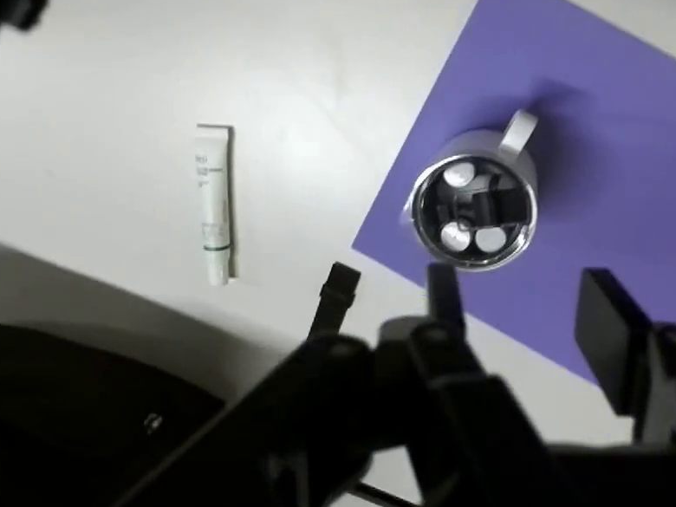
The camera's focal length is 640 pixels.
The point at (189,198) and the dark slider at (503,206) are 304 mm apart.
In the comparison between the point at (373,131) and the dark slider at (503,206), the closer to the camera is the dark slider at (503,206).
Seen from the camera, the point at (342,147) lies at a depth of 536 mm.
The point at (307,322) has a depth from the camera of 604 mm.
